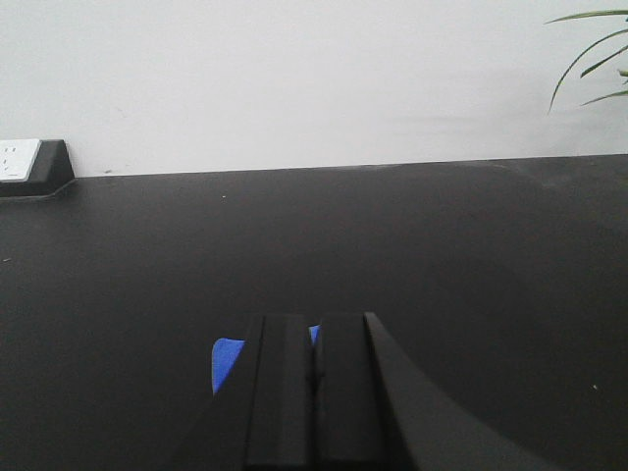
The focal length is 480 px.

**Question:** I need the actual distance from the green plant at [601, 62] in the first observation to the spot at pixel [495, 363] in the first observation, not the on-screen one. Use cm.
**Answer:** 60.2 centimeters

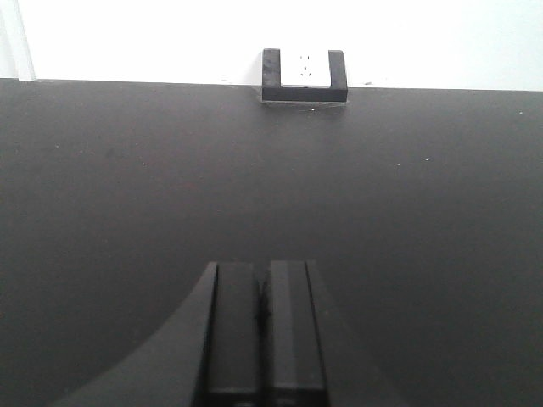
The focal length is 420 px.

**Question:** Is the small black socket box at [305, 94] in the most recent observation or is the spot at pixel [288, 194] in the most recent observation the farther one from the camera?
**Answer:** The small black socket box at [305, 94] in the most recent observation

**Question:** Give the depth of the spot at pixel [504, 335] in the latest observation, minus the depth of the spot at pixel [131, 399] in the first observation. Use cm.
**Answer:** -5.0 centimeters

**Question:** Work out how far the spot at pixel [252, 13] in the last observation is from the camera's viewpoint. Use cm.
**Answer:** 72.8 centimeters

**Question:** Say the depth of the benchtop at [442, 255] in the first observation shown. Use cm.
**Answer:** 51.2 centimeters

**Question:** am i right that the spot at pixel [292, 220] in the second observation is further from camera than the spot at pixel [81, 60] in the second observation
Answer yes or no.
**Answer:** No

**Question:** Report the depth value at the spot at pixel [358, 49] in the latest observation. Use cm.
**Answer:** 76.3 centimeters

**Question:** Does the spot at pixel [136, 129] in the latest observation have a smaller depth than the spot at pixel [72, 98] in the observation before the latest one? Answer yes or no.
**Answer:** Yes

